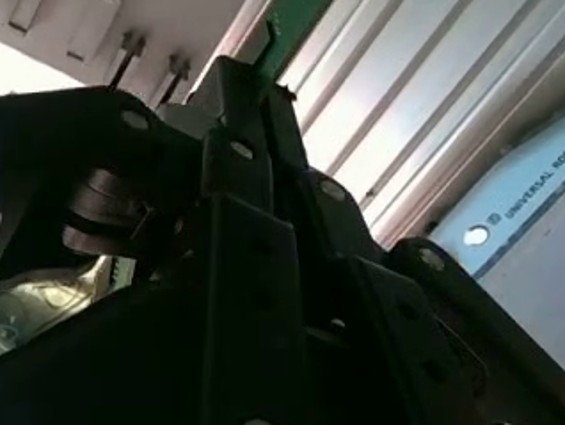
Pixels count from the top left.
Work out how far point (496, 313) is from the camera's viewpoint. ~122 mm
ok so point (320, 272) and point (116, 374), which one is further away from the camera in this shot point (320, 272)
Which of point (235, 223) or point (407, 86) is the shorter distance from the camera? point (235, 223)
I need the depth offset of point (281, 155) relative to point (327, 395), please. ~48 mm
